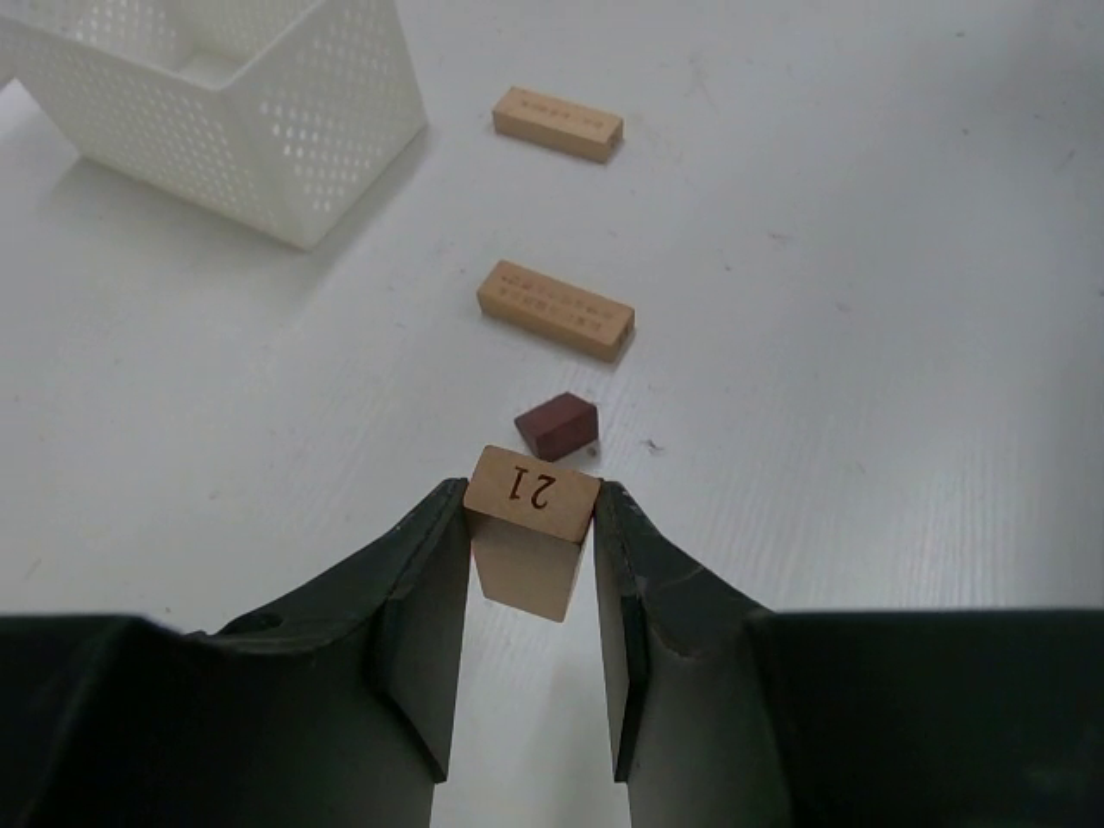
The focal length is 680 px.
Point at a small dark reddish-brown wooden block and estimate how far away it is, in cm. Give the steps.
Location: (558, 426)
Opposite edges: (526, 444), (596, 407)
Apparent size = √((596 − 526)² + (444 − 407)²) = 79 px
Actual size ≈ 3.4 cm
Depth = focal length × actual size ÷ apparent size = 680 × 3.4 ÷ 79 = 29.3 cm
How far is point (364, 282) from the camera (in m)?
0.358
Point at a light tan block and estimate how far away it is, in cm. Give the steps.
Location: (523, 297)
Opposite edges: (484, 282), (628, 337)
Apparent size = √((628 − 484)² + (337 − 282)²) = 154 px
Actual size ≈ 7.6 cm
Depth = focal length × actual size ÷ apparent size = 680 × 7.6 ÷ 154 = 33.6 cm
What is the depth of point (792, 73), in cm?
41.2
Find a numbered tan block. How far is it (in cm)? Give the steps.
Location: (530, 508)
Opposite edges: (468, 516), (580, 550)
Apparent size = √((580 − 468)² + (550 − 516)²) = 117 px
Actual size ≈ 2.3 cm
Depth = focal length × actual size ÷ apparent size = 680 × 2.3 ÷ 117 = 13.4 cm
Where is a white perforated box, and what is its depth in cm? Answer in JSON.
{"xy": [263, 111], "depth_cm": 30.6}
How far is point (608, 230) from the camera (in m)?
0.363
